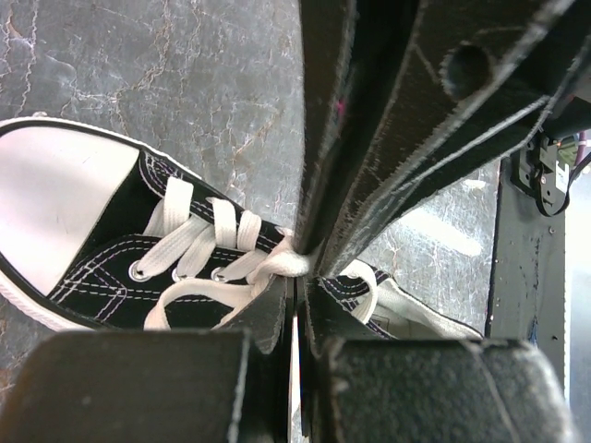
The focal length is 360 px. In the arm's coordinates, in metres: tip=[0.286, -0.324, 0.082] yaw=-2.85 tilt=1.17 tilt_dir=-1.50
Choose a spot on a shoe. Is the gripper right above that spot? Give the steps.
Shoe: at (115, 235)
Going straight down, the gripper lands at: (297, 268)
Gap right in the image ≈ -0.068 m
Gap up in the image ≈ 0.012 m
Image right, in the arm's axes = (cos(yaw), sin(yaw)) = (cos(-2.85), sin(-2.85)) = (-0.958, -0.287)
Image up, in the arm's axes = (-sin(yaw), cos(yaw)) = (0.287, -0.958)
Move = gap right × image right + gap up × image up = -0.068 × (-0.958, -0.287) + 0.012 × (0.287, -0.958) = (0.069, 0.008) m
Goal = tip + move = (0.286, -0.324) + (0.069, 0.008) = (0.355, -0.316) m
Length of the move = √(0.069² + 0.008²) = 0.069 m
Lined up (within 0.02 m)? 0.069 ≥ 0.02, so no
